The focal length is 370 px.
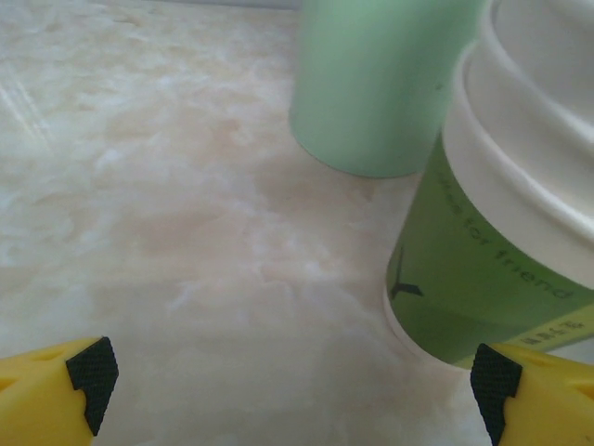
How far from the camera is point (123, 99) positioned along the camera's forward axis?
0.253 metres

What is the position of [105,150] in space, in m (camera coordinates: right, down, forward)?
(-0.113, -0.046, 0.222)

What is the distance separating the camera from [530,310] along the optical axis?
0.095 m

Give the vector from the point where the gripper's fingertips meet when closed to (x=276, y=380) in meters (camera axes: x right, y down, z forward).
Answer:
(-0.007, 0.029, 0.056)

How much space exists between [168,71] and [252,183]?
0.133m

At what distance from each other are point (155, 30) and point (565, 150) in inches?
13.26

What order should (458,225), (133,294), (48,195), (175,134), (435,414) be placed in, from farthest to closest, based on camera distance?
1. (175,134)
2. (48,195)
3. (133,294)
4. (435,414)
5. (458,225)

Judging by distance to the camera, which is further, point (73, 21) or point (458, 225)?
point (73, 21)

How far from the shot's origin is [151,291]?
170mm

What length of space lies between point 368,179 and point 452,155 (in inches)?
5.14

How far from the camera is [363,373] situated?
0.506 ft

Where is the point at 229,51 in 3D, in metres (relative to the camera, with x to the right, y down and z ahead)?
(-0.051, -0.144, 0.300)

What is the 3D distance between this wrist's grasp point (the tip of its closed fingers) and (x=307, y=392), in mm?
64

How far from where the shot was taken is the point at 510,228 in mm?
81

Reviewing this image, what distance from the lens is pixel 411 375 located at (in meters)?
0.155

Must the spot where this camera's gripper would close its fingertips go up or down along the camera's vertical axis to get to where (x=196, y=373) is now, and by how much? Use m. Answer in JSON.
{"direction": "down", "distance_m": 0.026}

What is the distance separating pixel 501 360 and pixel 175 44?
31.8 cm

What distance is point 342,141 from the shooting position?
0.212 m

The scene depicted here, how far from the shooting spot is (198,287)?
17.2 cm

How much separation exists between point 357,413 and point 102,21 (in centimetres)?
35.9

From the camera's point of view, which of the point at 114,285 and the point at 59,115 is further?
the point at 59,115

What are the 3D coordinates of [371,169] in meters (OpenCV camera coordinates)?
(0.049, -0.034, 0.220)

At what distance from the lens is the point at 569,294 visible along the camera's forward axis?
3.22 inches

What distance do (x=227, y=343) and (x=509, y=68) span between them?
0.138m

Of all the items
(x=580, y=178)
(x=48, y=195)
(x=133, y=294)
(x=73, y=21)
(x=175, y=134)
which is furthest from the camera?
(x=73, y=21)

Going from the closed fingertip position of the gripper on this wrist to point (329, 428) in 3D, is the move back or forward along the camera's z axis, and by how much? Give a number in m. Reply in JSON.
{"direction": "forward", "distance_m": 0.047}
